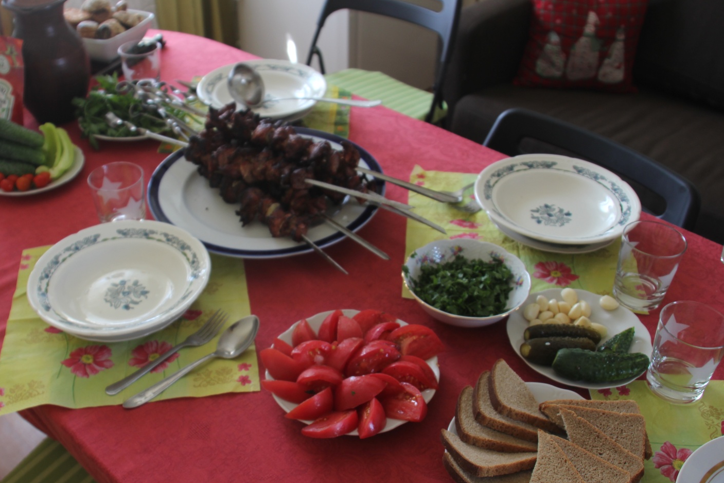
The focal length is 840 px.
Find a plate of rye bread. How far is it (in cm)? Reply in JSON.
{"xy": [546, 453], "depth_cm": 79.8}
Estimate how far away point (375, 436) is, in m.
0.880
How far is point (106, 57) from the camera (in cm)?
166.3
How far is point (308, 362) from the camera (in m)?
0.912
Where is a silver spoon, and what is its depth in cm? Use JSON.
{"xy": [256, 90], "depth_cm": 149.9}
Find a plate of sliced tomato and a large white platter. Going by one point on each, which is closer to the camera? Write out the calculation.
Plate of sliced tomato: pixel (353, 372), depth ≈ 90.8 cm
Large white platter: pixel (221, 216), depth ≈ 120.7 cm
Comparison: 90.8 < 120.7
Closer to the camera: plate of sliced tomato
